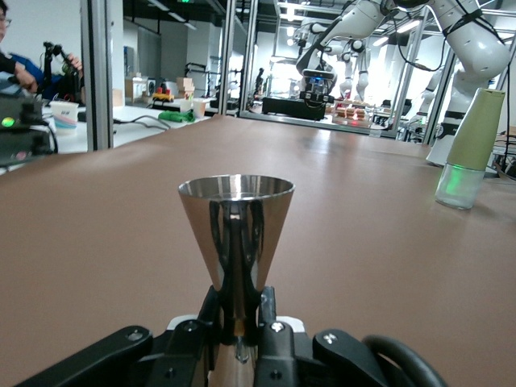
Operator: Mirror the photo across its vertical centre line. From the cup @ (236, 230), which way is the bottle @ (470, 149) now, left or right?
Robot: left
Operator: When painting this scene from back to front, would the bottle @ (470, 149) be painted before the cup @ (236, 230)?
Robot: yes
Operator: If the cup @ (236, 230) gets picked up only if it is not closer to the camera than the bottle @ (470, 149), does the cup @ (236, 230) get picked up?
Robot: no
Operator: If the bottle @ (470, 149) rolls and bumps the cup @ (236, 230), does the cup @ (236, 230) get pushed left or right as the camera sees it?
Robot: left
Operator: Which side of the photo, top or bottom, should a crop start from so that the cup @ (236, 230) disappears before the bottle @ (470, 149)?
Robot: bottom
